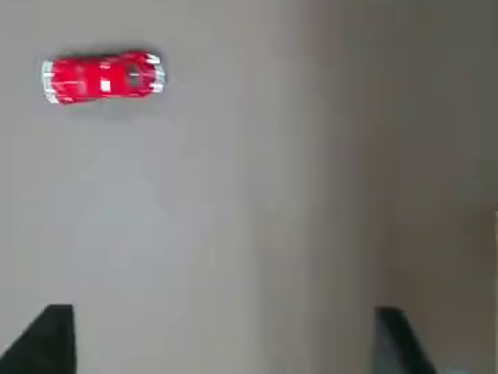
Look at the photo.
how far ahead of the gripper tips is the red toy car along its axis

37.7 centimeters

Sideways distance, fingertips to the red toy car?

Left 11.8 centimeters

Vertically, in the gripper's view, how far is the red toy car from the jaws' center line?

Up 7.2 centimeters

